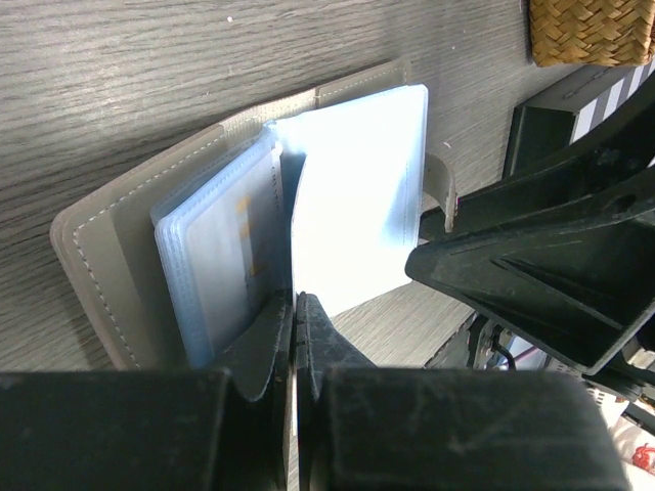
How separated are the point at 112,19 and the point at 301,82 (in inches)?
2.61

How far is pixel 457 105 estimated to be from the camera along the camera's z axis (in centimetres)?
24.6

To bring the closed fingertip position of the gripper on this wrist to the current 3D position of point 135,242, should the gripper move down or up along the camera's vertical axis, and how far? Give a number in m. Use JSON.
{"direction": "up", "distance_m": 0.019}

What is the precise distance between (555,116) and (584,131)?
3.6cm

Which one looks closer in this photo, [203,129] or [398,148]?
[203,129]

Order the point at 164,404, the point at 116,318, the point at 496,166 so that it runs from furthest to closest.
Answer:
the point at 496,166, the point at 116,318, the point at 164,404

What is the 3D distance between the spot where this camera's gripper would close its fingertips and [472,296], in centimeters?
8.2

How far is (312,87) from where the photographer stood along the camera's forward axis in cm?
15.6

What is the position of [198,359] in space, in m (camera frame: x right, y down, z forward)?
(-0.036, 0.032, 0.121)

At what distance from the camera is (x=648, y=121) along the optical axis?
17.7 centimetres

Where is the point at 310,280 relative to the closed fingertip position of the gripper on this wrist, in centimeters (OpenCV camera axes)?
(0.6, -0.5, 2.5)

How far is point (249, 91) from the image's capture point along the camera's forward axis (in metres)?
0.136

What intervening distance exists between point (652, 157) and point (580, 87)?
0.624 feet

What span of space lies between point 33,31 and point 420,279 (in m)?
0.157

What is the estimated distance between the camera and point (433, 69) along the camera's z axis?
0.701 ft

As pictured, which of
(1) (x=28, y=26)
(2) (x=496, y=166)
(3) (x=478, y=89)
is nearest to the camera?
(1) (x=28, y=26)

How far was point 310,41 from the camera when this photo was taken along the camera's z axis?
0.148 metres

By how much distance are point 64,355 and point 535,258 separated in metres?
0.160

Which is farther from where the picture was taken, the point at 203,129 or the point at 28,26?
the point at 203,129

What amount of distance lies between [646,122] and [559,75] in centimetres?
21.1

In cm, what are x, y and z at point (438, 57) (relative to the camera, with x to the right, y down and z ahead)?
(5.3, -9.0, 21.5)

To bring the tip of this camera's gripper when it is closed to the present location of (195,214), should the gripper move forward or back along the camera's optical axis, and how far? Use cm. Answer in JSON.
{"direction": "back", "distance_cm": 4.0}

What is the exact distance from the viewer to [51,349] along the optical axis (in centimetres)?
11.3

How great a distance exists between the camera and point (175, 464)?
0.108ft

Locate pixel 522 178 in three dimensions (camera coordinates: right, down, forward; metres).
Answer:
(0.086, -0.030, 0.201)

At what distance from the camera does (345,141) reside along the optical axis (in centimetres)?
16.2

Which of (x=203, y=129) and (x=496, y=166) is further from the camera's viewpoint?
(x=496, y=166)
